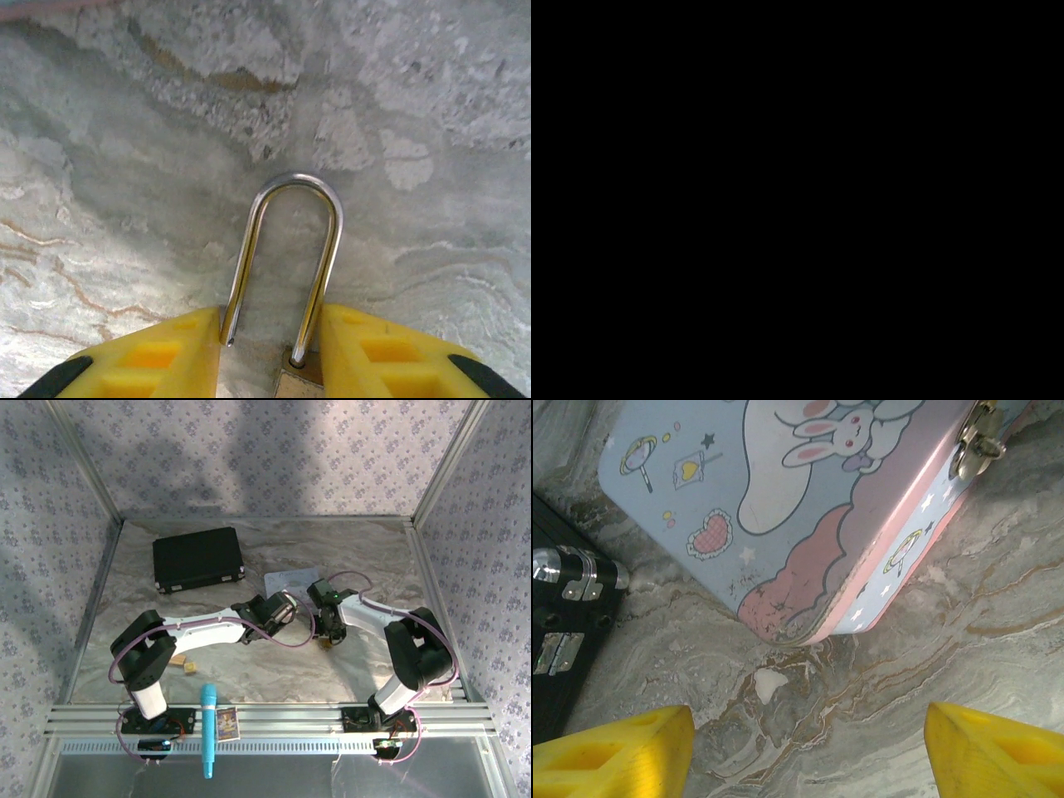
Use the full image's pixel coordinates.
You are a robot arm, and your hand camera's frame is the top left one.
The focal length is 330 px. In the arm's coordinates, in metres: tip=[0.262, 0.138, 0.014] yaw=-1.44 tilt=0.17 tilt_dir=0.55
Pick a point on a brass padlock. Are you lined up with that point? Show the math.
Brass padlock: pixel (294, 386)
Spot straight below the gripper: (270, 316)
Error right in the picture ≈ 0.007 m
Error up in the picture ≈ -0.022 m
Picture right, in the arm's axes = (cos(yaw), sin(yaw)) = (cos(-1.44), sin(-1.44)) = (0.130, -0.991)
Picture up, in the arm's axes = (-sin(yaw), cos(yaw)) = (0.991, 0.130)
Move = error right × picture right + error up × picture up = 0.007 × (0.130, -0.991) + (-0.022) × (0.991, 0.130) = (-0.021, -0.010) m
Goal = tip + move = (0.262, 0.138) + (-0.021, -0.010) = (0.241, 0.128) m
Distance to move = √((-0.021)² + (-0.010)²) = 0.023 m
Lined up (within 0.02 m)? 0.023 ≥ 0.02, so no
